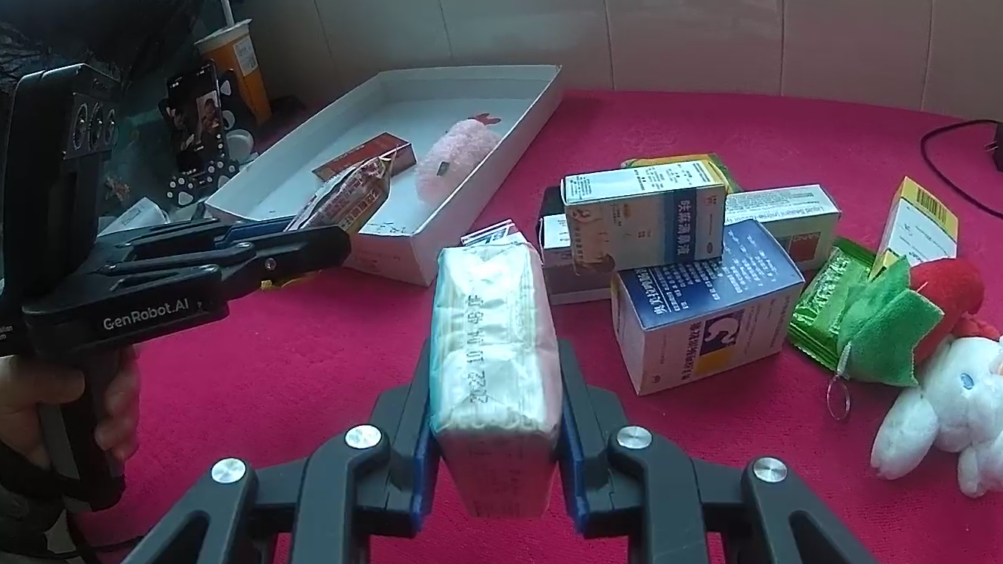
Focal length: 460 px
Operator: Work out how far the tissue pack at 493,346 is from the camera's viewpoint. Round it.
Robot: 0.09 m
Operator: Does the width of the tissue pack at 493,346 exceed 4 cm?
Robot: no
